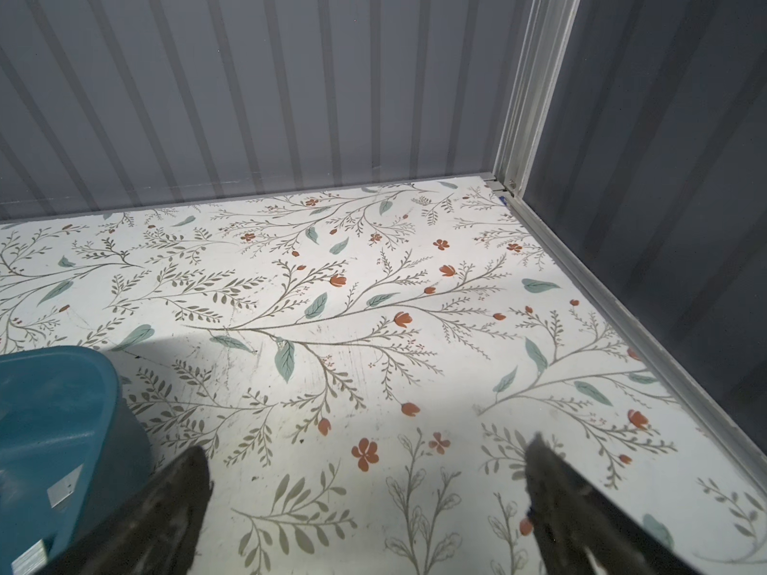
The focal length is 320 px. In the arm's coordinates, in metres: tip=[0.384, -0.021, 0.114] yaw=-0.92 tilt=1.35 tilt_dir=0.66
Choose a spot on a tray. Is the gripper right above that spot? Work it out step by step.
Tray: at (25, 398)
Spot straight below the gripper: (367, 561)
Gap right in the image ≈ -0.197 m
Gap up in the image ≈ 0.063 m
Image right, in the arm's axes = (cos(yaw), sin(yaw)) = (cos(-0.92), sin(-0.92)) = (0.606, -0.796)
Image up, in the arm's axes = (-sin(yaw), cos(yaw)) = (0.796, 0.606)
Move = gap right * image right + gap up * image up = -0.197 * (0.606, -0.796) + 0.063 * (0.796, 0.606) = (-0.069, 0.195) m
Goal = tip + move = (0.384, -0.021) + (-0.069, 0.195) = (0.315, 0.174) m
Length of the move = sqrt((-0.069)^2 + 0.195^2) = 0.207 m
Lined up (within 0.02 m)? 0.207 >= 0.02, so no
